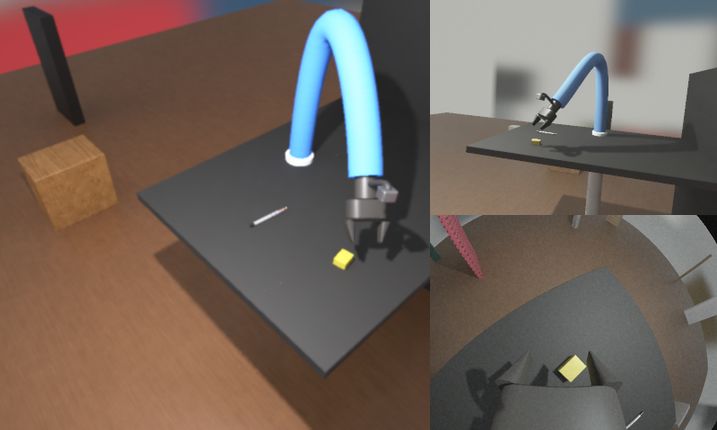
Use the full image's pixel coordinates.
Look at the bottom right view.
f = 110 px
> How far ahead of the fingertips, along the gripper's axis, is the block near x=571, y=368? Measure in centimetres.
Close to 3.7 centimetres.
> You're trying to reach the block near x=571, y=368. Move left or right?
Easy: right.
